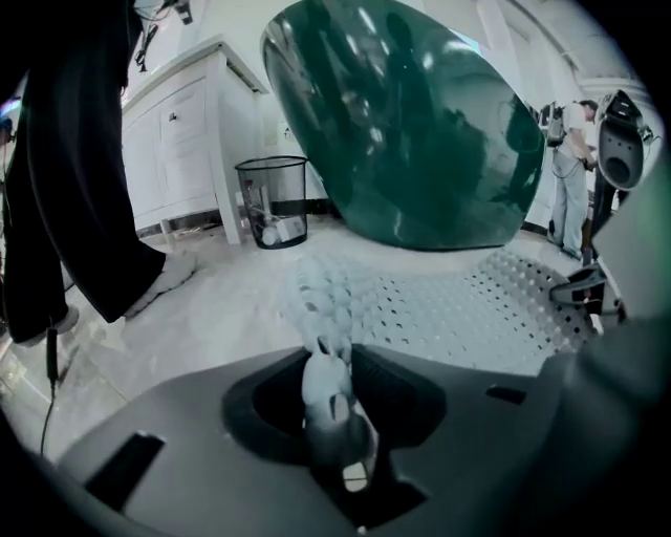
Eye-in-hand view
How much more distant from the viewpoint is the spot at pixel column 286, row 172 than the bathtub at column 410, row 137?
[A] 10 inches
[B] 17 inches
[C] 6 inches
C

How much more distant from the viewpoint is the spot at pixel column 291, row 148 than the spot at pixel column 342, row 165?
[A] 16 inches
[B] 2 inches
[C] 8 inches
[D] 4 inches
A

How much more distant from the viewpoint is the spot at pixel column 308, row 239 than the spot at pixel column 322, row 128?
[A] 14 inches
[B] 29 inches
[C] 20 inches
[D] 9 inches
D

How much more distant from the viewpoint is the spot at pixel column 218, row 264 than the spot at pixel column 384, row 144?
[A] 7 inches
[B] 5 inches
B

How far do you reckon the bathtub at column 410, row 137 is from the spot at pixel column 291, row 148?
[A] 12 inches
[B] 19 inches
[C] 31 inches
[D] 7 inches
C

